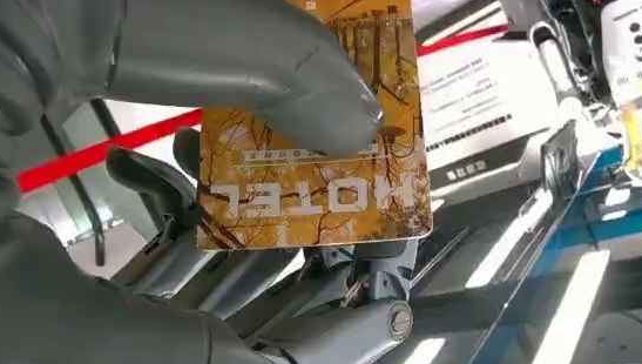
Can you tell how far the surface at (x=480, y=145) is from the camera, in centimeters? roughly 725 cm
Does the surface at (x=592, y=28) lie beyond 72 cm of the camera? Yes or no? yes
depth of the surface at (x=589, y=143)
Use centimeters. roughly 537 cm
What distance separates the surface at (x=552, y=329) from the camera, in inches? roughly 109 in
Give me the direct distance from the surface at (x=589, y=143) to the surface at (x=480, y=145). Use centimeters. roughly 199 cm
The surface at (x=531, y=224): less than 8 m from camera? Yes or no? yes
